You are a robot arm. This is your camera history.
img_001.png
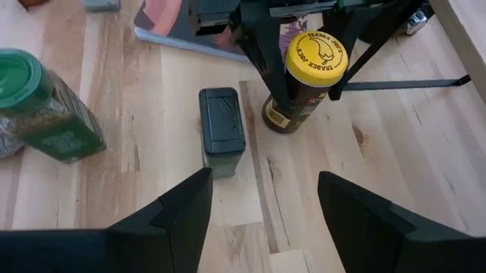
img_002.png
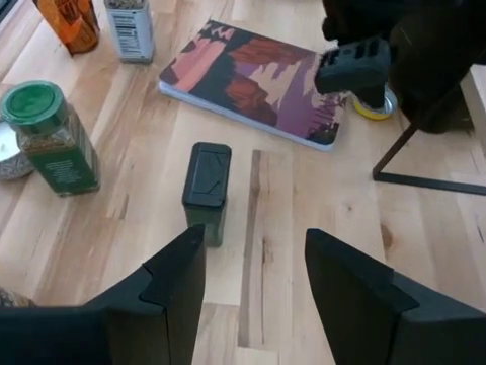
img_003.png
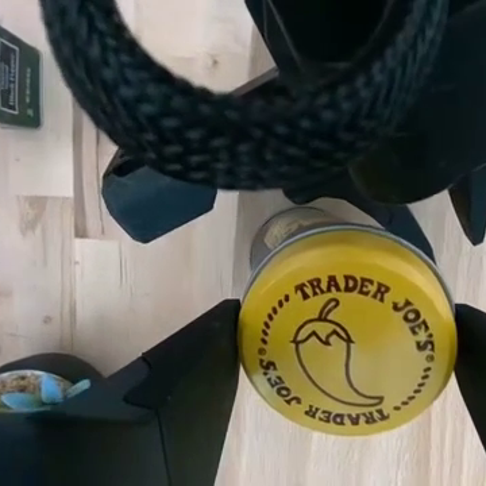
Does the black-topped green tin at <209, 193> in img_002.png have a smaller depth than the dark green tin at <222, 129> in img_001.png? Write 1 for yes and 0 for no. 0
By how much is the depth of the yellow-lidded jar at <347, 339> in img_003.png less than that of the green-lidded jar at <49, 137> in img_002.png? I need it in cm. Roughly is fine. 16 cm
